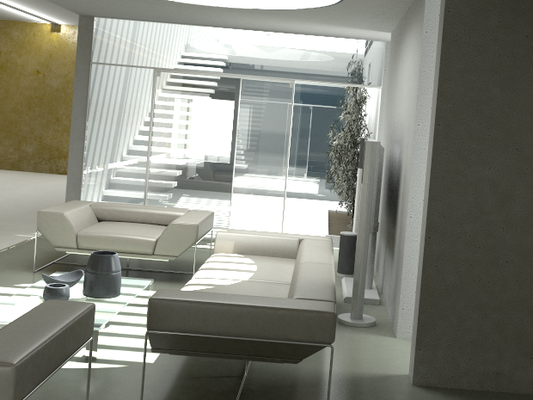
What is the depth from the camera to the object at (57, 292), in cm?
526.1
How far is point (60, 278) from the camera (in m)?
5.582
